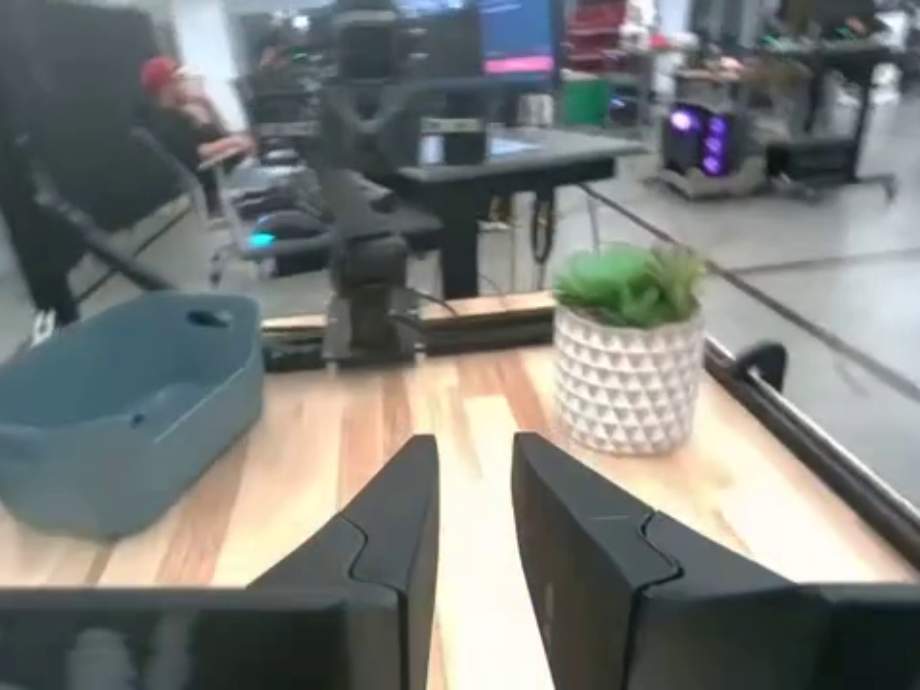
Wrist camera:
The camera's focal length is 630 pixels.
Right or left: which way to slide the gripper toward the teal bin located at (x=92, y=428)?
The teal bin located at (x=92, y=428) lies to the gripper's left.
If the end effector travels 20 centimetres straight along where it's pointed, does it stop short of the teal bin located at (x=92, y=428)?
Yes
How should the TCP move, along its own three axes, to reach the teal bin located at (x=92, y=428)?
The TCP reaches the teal bin located at (x=92, y=428) after a tool-frame translation of 24.9 centimetres to the left, 15.8 centimetres down and 30.8 centimetres forward.
